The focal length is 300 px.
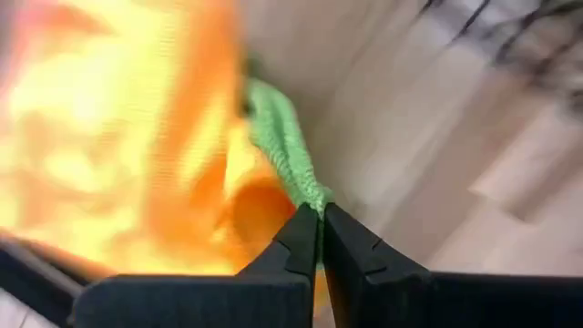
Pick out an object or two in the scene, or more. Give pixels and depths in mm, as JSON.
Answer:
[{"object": "green towel", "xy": [282, 146], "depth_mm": 124}, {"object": "orange towel", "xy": [173, 164], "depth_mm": 143}]

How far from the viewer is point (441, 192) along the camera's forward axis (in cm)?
19.8

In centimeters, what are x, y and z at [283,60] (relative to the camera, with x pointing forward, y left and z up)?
(19.5, 0.6, 7.0)

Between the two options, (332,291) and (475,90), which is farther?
(475,90)

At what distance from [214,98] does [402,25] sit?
12.3cm

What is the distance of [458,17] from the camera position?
0.570ft

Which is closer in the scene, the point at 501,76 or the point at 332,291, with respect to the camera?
the point at 332,291

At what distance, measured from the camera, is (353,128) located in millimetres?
198

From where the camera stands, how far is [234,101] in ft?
0.465

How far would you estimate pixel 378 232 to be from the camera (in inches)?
8.38

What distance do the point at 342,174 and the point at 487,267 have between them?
0.398ft

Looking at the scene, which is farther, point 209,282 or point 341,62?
point 341,62

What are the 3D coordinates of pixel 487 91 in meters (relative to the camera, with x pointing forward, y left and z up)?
(0.180, -0.120, 0.046)

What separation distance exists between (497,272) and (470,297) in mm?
217

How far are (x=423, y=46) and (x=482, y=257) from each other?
0.488 ft

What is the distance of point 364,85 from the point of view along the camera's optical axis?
19.1 cm

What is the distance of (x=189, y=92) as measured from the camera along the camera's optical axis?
0.451 ft

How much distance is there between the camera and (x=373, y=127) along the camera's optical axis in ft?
0.642
